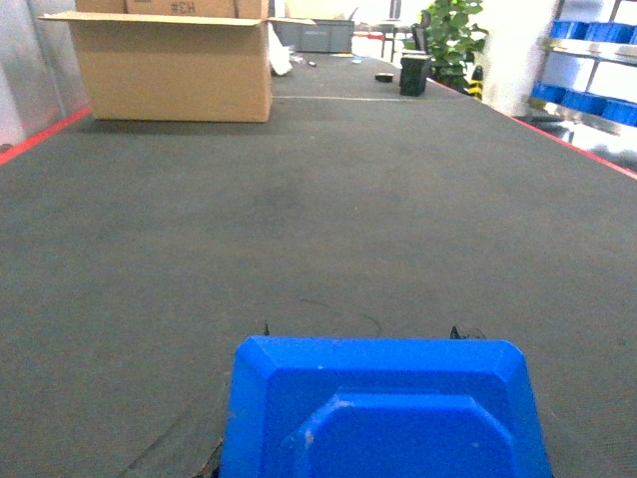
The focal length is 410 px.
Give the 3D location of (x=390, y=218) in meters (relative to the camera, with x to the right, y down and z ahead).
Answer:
(0.116, -0.033, 0.644)

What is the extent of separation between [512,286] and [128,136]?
2.994ft

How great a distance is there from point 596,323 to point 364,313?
0.254 metres

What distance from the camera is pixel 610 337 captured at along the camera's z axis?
41.3cm

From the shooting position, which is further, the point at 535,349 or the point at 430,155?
the point at 430,155

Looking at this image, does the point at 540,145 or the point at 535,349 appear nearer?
the point at 535,349

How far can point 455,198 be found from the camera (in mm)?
724

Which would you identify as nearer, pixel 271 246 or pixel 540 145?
pixel 271 246

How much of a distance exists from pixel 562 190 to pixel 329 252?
1.733 ft

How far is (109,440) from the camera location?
30.6 cm

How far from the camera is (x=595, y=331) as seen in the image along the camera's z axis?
1.382 ft

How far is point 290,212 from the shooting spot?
0.653 m

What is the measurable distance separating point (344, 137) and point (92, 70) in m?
0.659

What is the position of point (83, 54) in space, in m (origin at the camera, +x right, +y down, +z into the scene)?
(-0.581, -0.458, 1.018)

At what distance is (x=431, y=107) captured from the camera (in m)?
1.402

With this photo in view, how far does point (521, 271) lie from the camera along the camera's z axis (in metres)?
0.516

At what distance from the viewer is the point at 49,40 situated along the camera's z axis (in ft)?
3.567

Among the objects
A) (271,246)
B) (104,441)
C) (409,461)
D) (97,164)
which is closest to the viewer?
(409,461)

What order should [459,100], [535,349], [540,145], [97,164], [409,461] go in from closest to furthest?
1. [409,461]
2. [535,349]
3. [97,164]
4. [540,145]
5. [459,100]

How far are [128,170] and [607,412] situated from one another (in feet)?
2.700

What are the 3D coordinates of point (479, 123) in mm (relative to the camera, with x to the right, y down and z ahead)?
(493, -355, 1229)

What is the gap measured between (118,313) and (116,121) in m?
0.852

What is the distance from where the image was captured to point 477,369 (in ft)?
0.215
